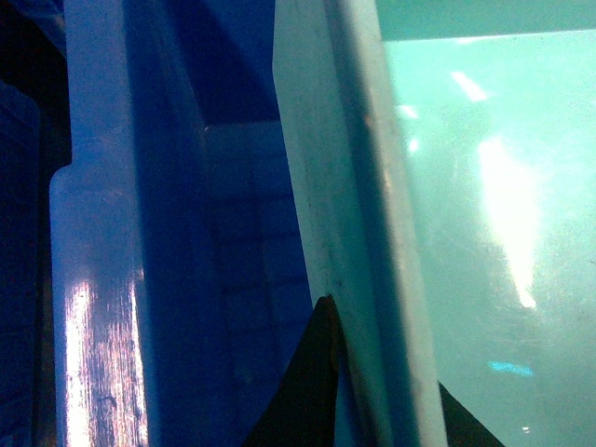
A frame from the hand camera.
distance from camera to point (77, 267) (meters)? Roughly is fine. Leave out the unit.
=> 0.09
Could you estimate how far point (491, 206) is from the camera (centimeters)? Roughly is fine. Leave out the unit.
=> 16
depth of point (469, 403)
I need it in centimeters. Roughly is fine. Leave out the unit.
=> 15
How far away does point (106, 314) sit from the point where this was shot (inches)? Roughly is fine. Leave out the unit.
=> 4
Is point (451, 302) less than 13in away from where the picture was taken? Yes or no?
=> Yes
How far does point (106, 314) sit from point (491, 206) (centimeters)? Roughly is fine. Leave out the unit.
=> 14
